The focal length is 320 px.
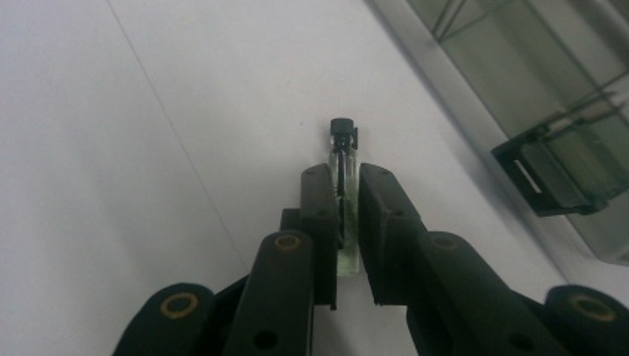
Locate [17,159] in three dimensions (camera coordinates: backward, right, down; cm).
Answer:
(-12.2, -11.3, -0.7)

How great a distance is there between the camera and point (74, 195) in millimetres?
119

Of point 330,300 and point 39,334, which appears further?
point 39,334

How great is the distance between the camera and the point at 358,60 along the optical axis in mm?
123

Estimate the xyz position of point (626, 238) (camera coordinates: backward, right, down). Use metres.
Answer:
(-0.088, 0.086, 0.017)

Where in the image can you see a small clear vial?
(343, 195)

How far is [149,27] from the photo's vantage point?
0.129 meters

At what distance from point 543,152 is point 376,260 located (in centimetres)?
5.6

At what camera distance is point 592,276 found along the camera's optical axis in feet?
0.352

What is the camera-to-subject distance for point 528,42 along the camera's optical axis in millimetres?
81

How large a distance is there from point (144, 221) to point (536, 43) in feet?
0.433

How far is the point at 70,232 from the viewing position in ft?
0.383

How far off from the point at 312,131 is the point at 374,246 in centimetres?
5.5

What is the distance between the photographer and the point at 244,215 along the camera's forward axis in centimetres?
11.5

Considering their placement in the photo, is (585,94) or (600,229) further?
(600,229)

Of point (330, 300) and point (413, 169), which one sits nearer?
point (330, 300)

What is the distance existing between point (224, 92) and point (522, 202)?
0.379ft

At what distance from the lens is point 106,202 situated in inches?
4.64
